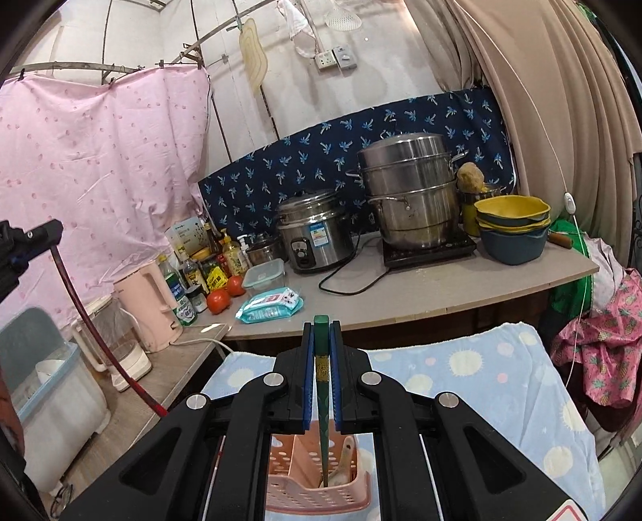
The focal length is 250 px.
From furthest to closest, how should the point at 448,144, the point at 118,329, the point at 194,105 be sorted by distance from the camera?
the point at 194,105 > the point at 448,144 > the point at 118,329

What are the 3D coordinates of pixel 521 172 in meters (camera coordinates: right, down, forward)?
(0.765, -0.349, 0.684)

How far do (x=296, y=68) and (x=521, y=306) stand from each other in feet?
4.33

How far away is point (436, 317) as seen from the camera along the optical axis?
1.742 ft

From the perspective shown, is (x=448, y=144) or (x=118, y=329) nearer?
(x=118, y=329)

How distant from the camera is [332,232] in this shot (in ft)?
2.71

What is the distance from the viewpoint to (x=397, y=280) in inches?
25.75

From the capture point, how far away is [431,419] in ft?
0.20

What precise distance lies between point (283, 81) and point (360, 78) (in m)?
0.36

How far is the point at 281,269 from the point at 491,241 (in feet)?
2.12

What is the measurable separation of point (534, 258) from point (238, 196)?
3.988 feet

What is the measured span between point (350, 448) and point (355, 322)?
1.163 feet

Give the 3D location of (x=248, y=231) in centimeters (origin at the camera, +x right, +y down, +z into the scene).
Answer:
(-36.6, -14.8, 122.9)

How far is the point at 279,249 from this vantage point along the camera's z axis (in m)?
1.06

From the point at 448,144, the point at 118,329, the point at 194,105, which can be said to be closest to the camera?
the point at 118,329

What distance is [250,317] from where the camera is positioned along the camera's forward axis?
0.66 meters

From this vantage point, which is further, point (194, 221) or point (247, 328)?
point (194, 221)

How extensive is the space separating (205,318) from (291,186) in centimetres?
65.0

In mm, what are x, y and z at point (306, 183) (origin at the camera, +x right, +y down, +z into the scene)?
(-64, -333, 1038)

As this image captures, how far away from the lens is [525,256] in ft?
1.61

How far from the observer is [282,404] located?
69 mm

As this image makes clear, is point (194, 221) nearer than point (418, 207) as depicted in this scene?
No

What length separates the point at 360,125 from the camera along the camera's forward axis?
0.89 meters
